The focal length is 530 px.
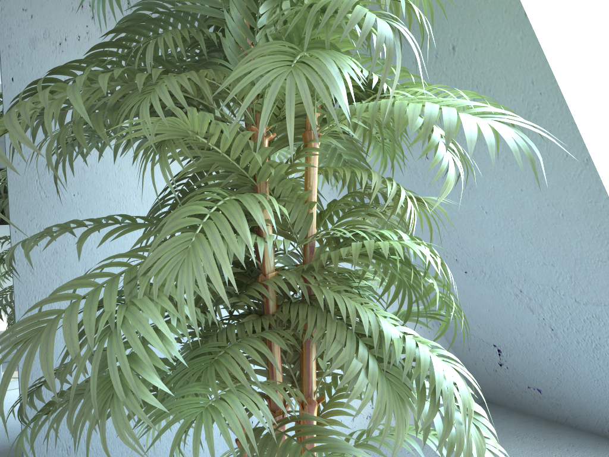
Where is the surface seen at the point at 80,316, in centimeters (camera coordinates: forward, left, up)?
(180, 76, -30)

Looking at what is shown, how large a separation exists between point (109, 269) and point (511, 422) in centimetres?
202

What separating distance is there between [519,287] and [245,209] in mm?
1504

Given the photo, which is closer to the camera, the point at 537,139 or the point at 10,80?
the point at 537,139

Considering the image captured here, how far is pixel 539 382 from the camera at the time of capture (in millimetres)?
2423

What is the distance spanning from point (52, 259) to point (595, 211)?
68.2 inches

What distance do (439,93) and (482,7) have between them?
0.33 meters

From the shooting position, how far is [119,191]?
6.15 ft

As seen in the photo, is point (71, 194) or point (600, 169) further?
point (71, 194)

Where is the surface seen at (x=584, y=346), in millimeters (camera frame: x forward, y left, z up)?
(2043, -1084, -455)

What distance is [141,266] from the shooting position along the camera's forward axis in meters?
0.72

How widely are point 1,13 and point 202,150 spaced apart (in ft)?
4.26

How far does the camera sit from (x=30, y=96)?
0.91 metres

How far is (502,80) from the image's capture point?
151 cm

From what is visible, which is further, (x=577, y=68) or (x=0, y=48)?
(x=0, y=48)

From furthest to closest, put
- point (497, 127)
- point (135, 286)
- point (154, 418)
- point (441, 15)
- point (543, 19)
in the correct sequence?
1. point (441, 15)
2. point (543, 19)
3. point (154, 418)
4. point (135, 286)
5. point (497, 127)

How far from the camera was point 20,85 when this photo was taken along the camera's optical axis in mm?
1715

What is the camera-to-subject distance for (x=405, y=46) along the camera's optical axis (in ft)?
5.45

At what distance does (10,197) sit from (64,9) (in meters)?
0.66

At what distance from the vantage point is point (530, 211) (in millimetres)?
1771

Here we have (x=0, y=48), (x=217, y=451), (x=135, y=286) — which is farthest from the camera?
(x=217, y=451)

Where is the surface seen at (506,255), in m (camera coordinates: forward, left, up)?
(2.00, -0.77, -0.10)

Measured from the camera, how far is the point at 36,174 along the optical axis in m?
1.73
